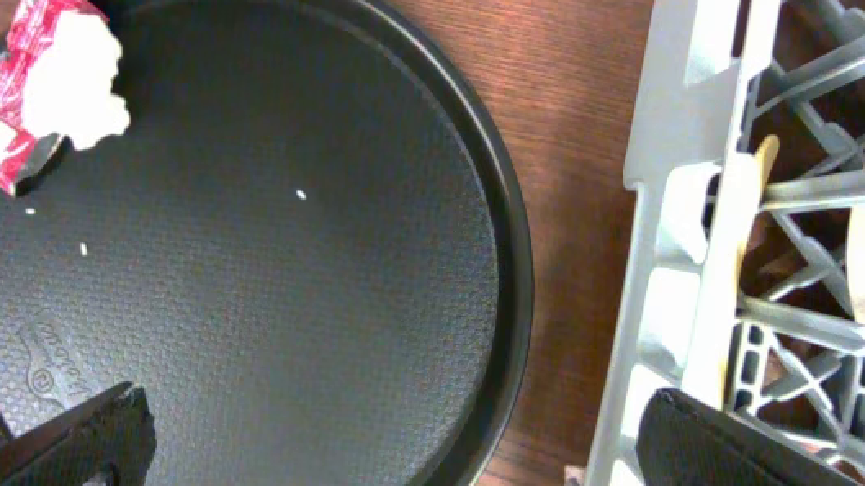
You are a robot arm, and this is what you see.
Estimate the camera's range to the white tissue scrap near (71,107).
Around 11.2 inches
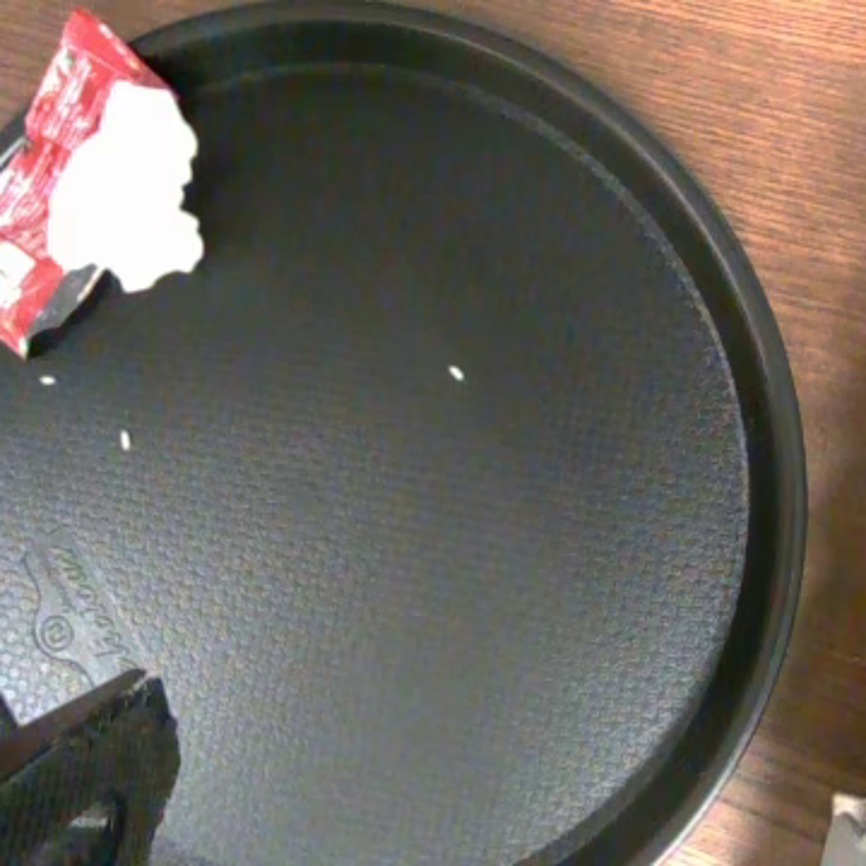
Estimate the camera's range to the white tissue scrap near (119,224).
Around 11.0 inches
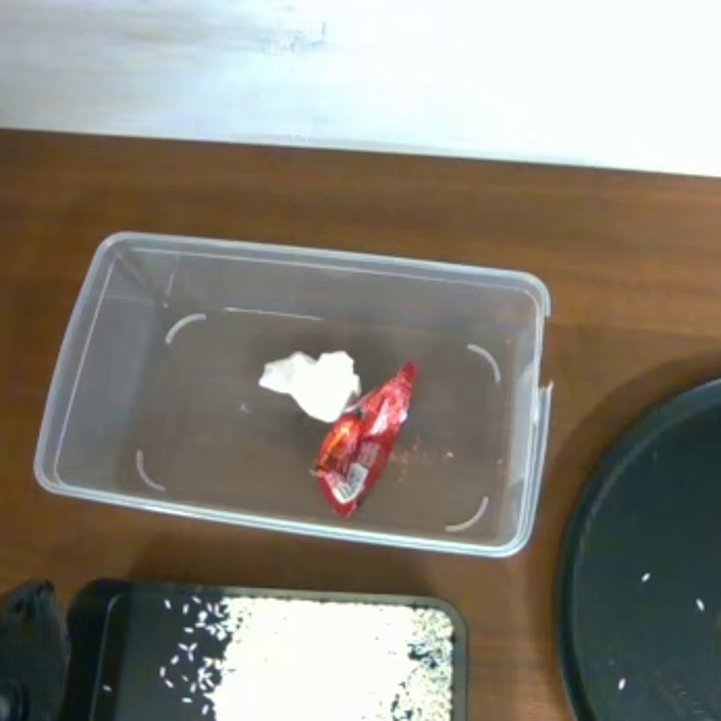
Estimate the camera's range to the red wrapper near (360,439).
Around 19.4 inches
